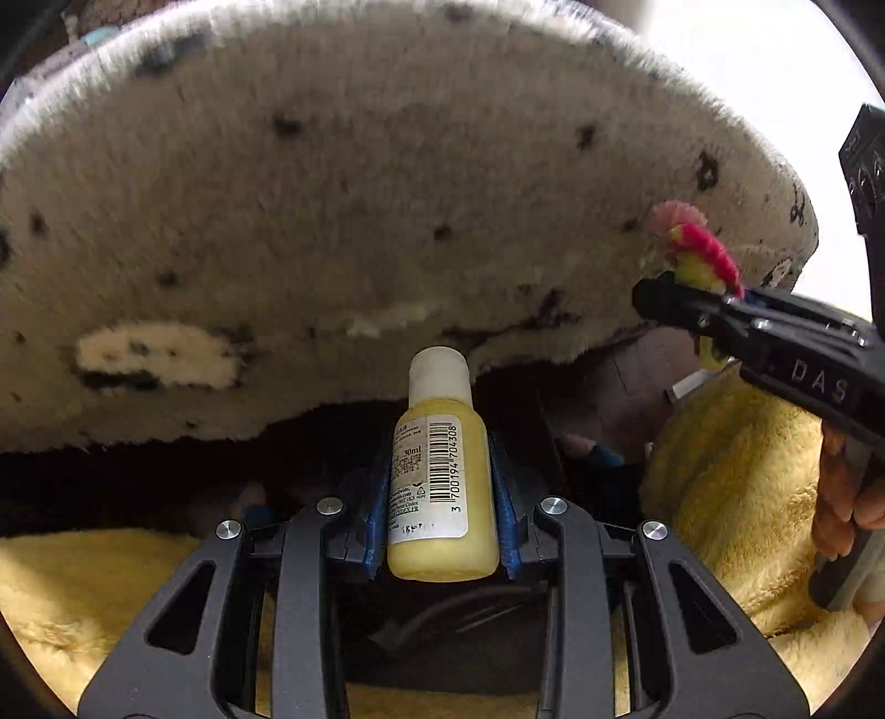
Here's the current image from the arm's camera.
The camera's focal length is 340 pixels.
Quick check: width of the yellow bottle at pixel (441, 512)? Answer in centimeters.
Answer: About 2.8 cm.
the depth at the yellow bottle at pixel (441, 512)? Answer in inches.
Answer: Roughly 3.1 in from the viewpoint.
